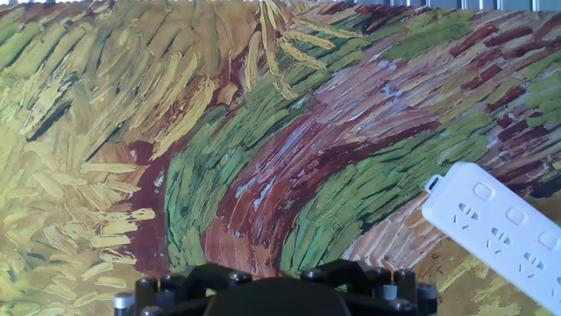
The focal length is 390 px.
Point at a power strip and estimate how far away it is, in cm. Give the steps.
Pixel: (489, 220)
Edge pixels: (484, 262), (528, 204)
Span in the image = √((528 - 484)² + (262 - 204)²) = 73 px
Real span ≈ 7.4 cm
Depth = focal length · real span / span in the image = 390 · 7.4 / 73 = 39.5 cm
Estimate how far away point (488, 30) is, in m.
0.430
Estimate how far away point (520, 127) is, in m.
0.430
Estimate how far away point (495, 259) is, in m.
0.401
